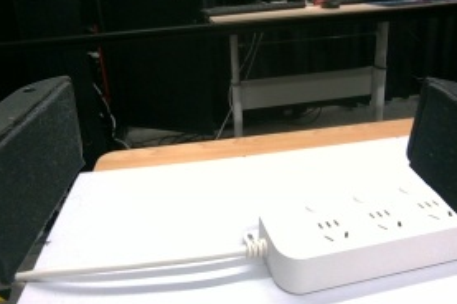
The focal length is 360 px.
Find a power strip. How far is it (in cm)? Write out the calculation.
Pixel: (360, 238)
Opposite edges: (365, 197), (382, 274)
Size in pixels = √((382 - 365)² + (274 - 197)²) = 79 px
True size ≈ 5.8 cm
Depth = focal length × true size / size in pixels = 360 × 5.8 / 79 = 26.4 cm
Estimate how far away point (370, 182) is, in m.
0.366
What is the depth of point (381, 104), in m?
1.864
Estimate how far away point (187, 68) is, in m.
1.986
